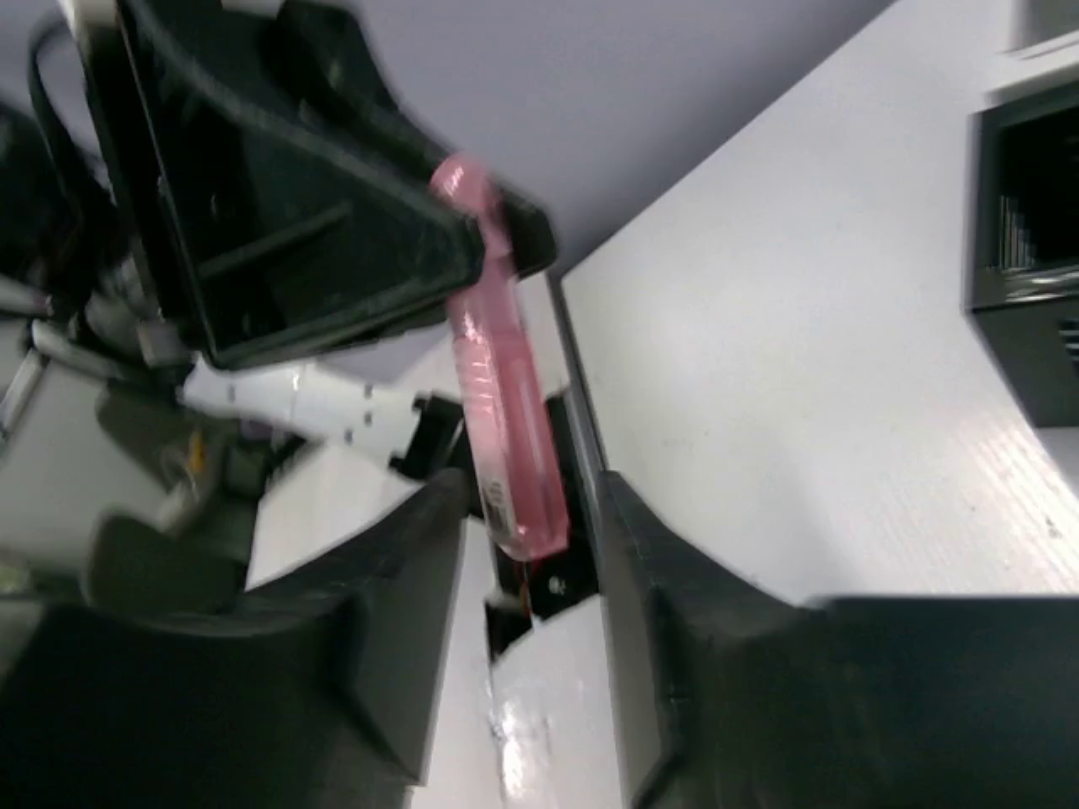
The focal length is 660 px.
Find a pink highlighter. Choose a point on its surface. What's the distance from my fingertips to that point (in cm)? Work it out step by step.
Where the fingertips would meet: pixel (528, 484), depth: about 14.9 cm
Pink highlighter: pixel (508, 422), depth: about 13.5 cm
Forward = object depth - fingertip depth = 13.5 - 14.9 = -1.4 cm
Right of the fingertips: about -0.3 cm
Down from the fingertips: about -1.5 cm
Total distance = sqrt(forward^2 + right^2 + down^2) = sqrt((-1.4)^2 + (-0.3)^2 + (-1.5)^2) = 2.1 cm
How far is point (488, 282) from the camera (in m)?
0.13
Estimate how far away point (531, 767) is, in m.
0.47
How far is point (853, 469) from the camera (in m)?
0.41
